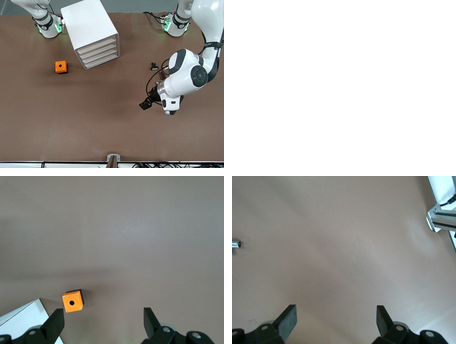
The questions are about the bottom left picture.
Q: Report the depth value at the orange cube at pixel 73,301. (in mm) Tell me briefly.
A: It's 599 mm away.
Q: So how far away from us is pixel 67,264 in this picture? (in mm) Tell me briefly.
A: That's 635 mm.
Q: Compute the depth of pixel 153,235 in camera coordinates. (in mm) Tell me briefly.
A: Depth: 617 mm.
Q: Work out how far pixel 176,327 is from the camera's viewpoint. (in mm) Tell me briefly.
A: About 666 mm from the camera.
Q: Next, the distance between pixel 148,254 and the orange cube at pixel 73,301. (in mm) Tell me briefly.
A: That's roughly 402 mm.
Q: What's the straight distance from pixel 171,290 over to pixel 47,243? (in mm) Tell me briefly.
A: About 626 mm.
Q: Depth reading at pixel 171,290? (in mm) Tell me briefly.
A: Maybe 645 mm.
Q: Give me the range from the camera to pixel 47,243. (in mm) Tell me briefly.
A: Maybe 625 mm.
